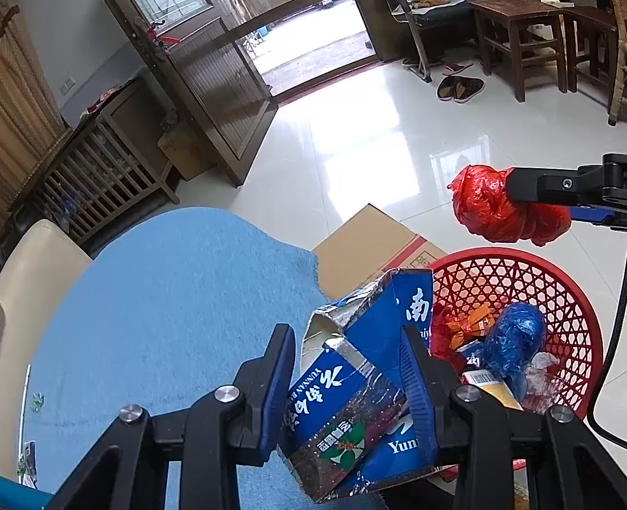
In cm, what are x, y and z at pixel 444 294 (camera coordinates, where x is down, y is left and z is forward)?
(4.8, -15.8, 37.1)

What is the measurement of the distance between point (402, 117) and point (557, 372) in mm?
1561

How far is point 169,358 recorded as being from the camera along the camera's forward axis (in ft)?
1.227

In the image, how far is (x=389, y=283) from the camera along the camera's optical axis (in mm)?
119

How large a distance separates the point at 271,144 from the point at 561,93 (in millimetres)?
1752

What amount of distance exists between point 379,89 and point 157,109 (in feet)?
5.275

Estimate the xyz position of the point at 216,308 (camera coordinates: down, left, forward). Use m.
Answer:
(0.066, 0.121, 0.390)

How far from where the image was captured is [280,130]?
2.071 meters

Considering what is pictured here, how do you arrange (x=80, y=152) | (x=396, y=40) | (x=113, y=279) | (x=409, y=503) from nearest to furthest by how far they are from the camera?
(x=409, y=503), (x=113, y=279), (x=80, y=152), (x=396, y=40)

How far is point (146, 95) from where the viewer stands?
196.1 cm

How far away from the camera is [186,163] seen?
83.23 inches

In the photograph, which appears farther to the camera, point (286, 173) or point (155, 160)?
point (155, 160)

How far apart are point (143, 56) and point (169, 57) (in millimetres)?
142

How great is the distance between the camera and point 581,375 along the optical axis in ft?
0.724

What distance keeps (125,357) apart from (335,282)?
37.4cm

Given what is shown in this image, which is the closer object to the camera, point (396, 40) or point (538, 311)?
point (538, 311)

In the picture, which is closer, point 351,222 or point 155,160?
point 351,222

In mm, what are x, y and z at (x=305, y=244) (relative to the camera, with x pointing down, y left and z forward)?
(-43, 31, 1310)

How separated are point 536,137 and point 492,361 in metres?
1.248

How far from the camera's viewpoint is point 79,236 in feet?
7.147

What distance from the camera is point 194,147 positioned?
2.037m

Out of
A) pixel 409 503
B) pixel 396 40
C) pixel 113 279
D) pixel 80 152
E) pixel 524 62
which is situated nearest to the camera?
pixel 409 503

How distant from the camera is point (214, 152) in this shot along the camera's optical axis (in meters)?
1.645
